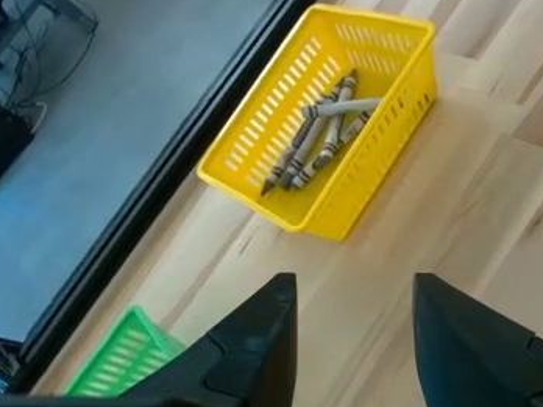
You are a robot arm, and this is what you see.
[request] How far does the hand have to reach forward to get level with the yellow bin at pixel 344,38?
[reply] I'd say 0.298 m.
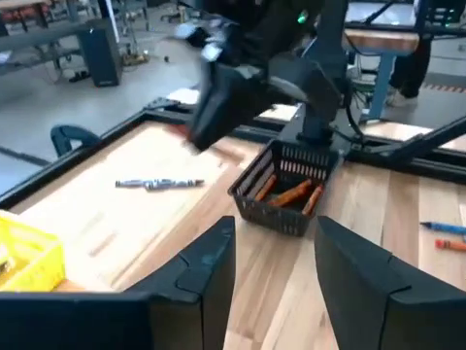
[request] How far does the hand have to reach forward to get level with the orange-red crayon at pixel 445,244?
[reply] I'd say 0.240 m.
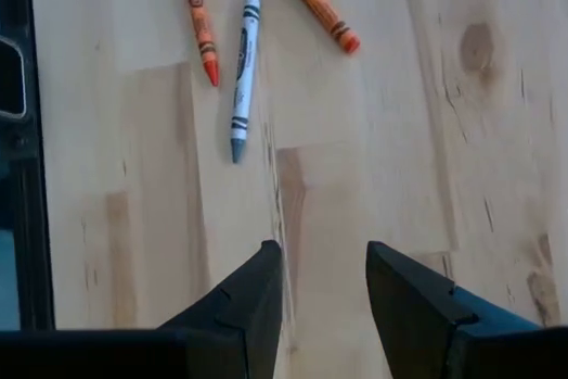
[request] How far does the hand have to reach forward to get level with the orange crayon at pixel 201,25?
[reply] I'd say 0.118 m.
